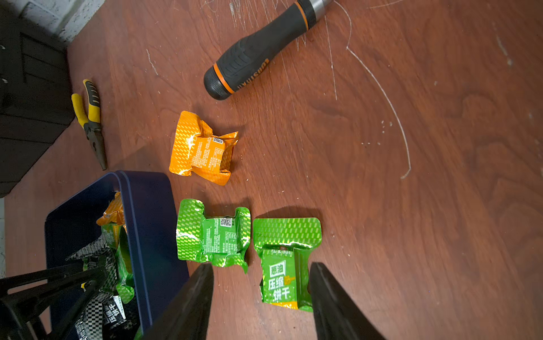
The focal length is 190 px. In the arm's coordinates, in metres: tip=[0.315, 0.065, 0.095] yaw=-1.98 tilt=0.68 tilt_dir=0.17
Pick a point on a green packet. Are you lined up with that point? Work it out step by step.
Green packet: at (283, 265)
Spot straight below the gripper: (300, 240)
Error right in the image ≈ -0.013 m
Error up in the image ≈ -0.019 m
Image right, in the arm's axes = (cos(yaw), sin(yaw)) = (cos(-1.98), sin(-1.98)) = (-0.398, -0.917)
Image up, in the arm's axes = (-sin(yaw), cos(yaw)) = (0.917, -0.398)
Move = error right × image right + error up × image up = -0.013 × (-0.398, -0.917) + (-0.019) × (0.917, -0.398) = (-0.012, 0.019) m
Goal = tip + move = (0.315, 0.065) + (-0.012, 0.019) = (0.303, 0.084) m
Length of the move = √((-0.012)² + 0.019²) = 0.022 m
Lined up (within 0.02 m)? 0.022 ≥ 0.02, so no
